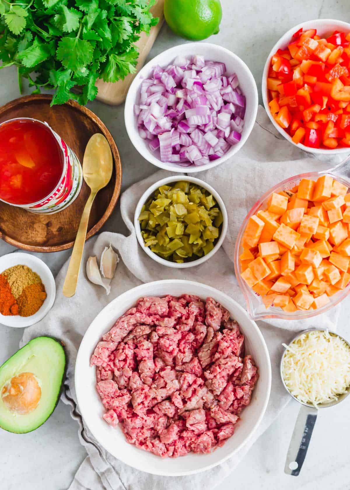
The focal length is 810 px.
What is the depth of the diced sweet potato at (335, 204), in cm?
72.6
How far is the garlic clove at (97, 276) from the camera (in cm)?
82.2
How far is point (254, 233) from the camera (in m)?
0.734
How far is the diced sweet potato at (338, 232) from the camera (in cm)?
72.9
